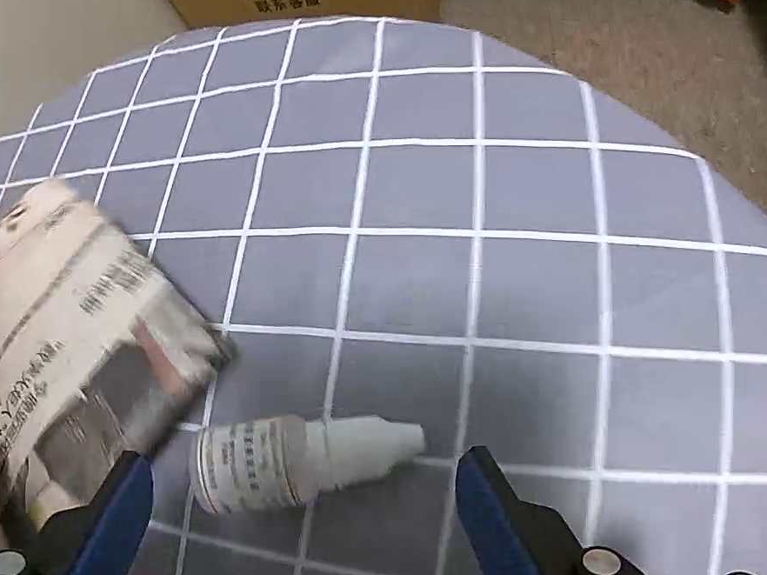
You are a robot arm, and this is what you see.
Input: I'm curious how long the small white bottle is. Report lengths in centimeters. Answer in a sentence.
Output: The maximum extent of the small white bottle is roughly 6.0 centimetres.
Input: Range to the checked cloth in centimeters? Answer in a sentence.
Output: The checked cloth sits 13.9 centimetres from the camera.
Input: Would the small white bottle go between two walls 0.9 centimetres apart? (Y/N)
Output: N.
